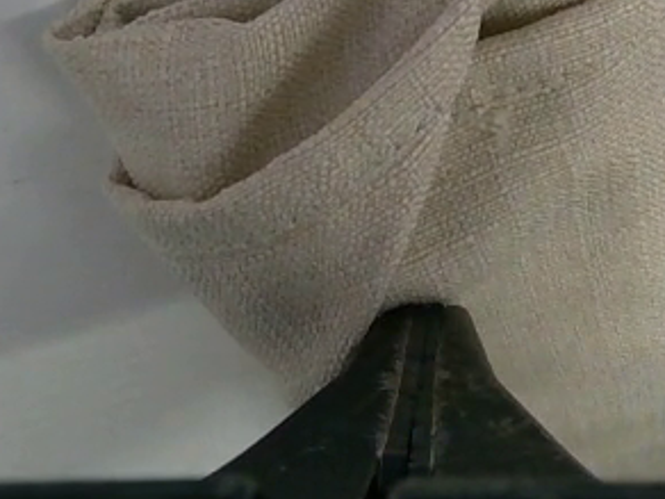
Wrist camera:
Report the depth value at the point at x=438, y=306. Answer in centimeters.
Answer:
13.8 cm from the camera.
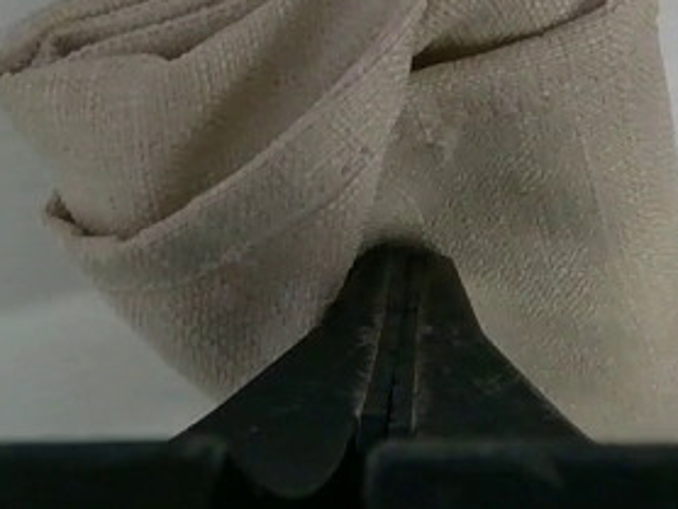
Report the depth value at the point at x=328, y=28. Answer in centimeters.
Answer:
11.4 cm from the camera.
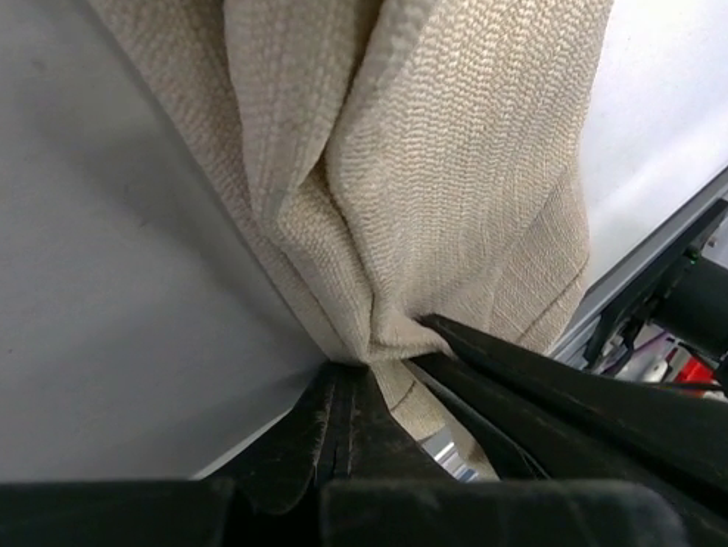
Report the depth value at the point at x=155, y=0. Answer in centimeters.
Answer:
6.5 cm from the camera.
